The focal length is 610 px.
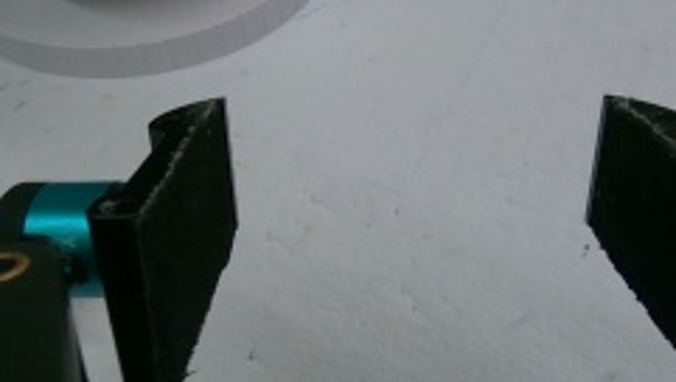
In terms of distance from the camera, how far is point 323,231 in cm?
19.5

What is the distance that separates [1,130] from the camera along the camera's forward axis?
0.23 metres

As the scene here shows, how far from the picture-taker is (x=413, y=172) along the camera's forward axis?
0.21 metres

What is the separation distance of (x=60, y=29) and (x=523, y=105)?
0.599ft

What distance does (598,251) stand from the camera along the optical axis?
187 millimetres

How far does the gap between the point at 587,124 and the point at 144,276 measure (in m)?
0.19

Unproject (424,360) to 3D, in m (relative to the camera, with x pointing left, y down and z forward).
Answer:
(-0.024, 0.047, 0.169)

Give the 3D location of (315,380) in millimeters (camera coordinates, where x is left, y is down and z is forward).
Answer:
(6, 51, 167)

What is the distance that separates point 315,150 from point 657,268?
0.14m

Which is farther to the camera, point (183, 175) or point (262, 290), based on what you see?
point (262, 290)

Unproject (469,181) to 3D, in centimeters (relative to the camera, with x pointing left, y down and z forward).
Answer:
(-4.5, -0.3, 20.6)

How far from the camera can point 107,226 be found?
0.07m

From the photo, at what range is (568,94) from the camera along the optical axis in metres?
0.23

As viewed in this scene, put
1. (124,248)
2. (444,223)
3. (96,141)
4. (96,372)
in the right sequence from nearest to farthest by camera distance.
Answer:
(124,248) → (96,372) → (444,223) → (96,141)

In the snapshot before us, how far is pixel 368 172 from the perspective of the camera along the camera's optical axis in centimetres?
21.0

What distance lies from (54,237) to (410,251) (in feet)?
0.41

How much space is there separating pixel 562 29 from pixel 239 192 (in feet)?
0.50

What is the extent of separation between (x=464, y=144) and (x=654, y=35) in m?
0.11

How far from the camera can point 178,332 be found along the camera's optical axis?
0.280 ft

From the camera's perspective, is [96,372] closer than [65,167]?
Yes

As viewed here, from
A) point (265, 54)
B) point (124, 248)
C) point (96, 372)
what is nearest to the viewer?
point (124, 248)

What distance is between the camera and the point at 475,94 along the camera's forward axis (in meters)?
0.23

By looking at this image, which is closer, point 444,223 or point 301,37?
point 444,223
